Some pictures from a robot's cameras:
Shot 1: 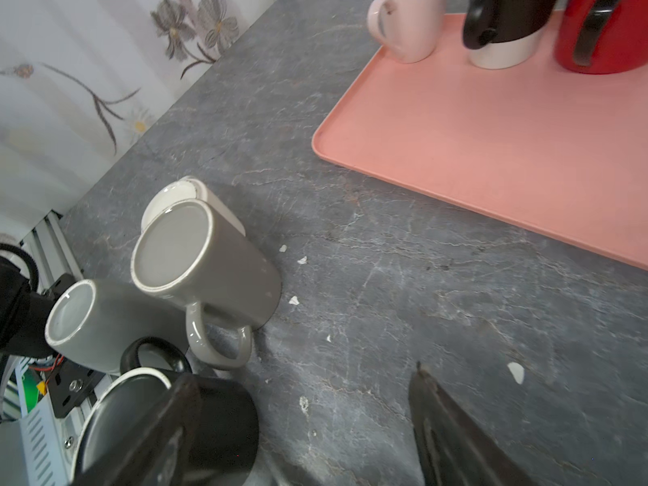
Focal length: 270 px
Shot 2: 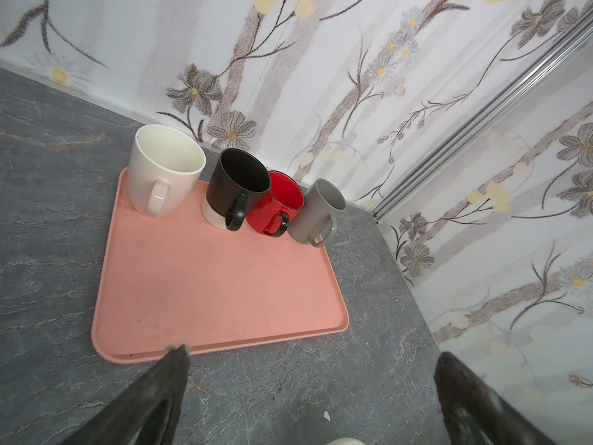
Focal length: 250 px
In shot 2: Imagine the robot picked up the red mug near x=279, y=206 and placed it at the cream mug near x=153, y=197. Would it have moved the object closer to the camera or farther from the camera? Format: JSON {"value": "closer"}
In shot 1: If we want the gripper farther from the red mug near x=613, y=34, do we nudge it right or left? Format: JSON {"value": "left"}
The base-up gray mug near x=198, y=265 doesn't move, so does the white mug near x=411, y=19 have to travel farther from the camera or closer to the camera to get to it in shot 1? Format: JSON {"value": "closer"}
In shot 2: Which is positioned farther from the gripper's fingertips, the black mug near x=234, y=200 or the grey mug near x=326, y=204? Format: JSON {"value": "grey mug"}
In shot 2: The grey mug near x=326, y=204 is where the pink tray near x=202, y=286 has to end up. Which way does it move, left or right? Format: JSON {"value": "right"}
